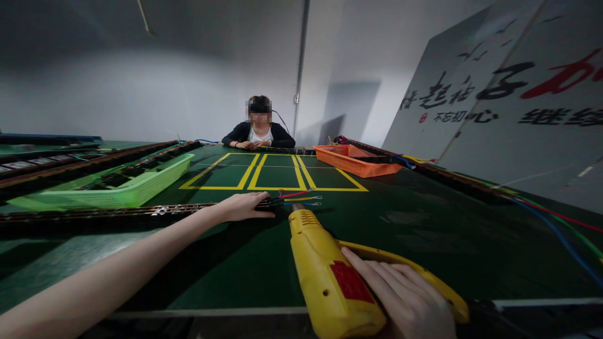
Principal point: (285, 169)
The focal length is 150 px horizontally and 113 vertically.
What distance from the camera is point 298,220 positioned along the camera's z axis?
10.89 inches

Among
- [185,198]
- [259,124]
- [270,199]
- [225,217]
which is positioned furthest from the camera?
[259,124]

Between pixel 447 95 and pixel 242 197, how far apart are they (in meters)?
1.661

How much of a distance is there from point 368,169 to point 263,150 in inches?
27.37

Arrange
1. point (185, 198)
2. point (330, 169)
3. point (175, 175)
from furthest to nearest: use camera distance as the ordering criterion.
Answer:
1. point (330, 169)
2. point (175, 175)
3. point (185, 198)

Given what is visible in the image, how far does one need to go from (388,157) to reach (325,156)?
12.69 inches

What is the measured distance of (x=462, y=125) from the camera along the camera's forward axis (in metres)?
0.890

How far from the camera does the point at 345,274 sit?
0.161 metres

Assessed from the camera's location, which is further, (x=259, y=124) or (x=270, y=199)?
(x=259, y=124)

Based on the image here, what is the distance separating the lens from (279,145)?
1.291m

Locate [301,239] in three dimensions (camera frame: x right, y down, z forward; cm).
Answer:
(2.4, 14.1, 22.9)

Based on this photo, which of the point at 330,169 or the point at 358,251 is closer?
the point at 358,251

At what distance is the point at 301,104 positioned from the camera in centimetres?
246.4

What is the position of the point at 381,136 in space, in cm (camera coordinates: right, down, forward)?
(228.9, -104.9, 357.9)

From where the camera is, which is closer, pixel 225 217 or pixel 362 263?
pixel 362 263

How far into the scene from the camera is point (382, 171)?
634 millimetres

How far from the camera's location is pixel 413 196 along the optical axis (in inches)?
19.52

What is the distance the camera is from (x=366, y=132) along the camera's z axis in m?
3.295

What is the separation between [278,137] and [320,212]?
3.493ft

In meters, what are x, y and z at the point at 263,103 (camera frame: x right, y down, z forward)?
(-0.175, -0.697, 1.197)

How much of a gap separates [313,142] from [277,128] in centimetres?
146.9

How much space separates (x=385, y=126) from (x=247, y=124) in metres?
3.435

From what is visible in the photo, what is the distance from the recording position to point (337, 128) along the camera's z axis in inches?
115.84
